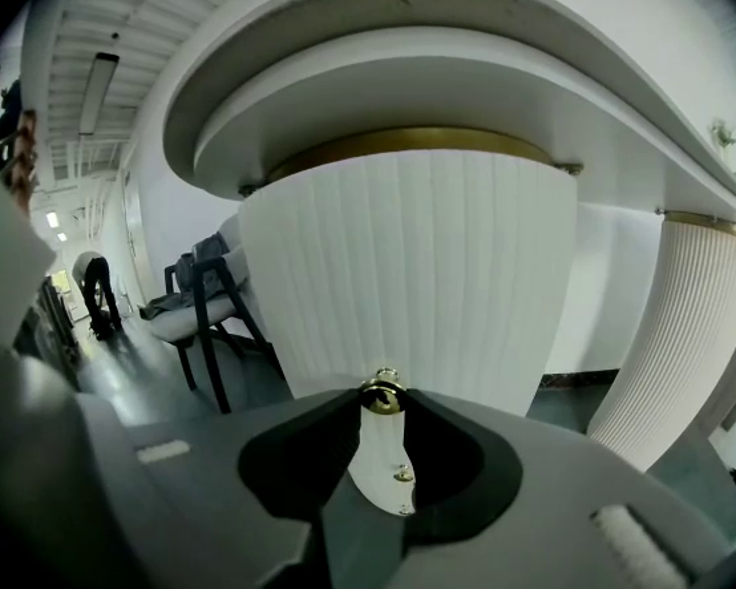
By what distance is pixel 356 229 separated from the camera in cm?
9.4

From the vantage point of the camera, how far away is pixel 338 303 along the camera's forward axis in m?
0.109

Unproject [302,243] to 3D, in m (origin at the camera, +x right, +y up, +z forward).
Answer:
(-0.036, 0.027, 0.104)

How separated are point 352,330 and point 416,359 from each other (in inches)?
1.57

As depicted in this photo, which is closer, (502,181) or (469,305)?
(502,181)

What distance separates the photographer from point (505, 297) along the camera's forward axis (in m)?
0.093

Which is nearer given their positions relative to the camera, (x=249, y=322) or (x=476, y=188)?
(x=476, y=188)

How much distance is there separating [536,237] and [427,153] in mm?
72

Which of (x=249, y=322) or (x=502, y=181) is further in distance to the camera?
(x=249, y=322)

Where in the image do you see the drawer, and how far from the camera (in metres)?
(408, 266), 0.094 metres

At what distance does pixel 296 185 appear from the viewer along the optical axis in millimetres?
96

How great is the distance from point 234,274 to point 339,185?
2.406 ft

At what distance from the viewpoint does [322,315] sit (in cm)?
11.4

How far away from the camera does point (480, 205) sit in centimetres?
7.8

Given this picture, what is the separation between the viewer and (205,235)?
98.7 centimetres

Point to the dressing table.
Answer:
[514,48]

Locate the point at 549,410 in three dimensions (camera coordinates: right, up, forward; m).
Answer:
(0.688, -0.457, 0.533)

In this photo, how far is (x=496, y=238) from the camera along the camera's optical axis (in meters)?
0.083

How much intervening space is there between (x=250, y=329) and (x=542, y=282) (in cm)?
86.0
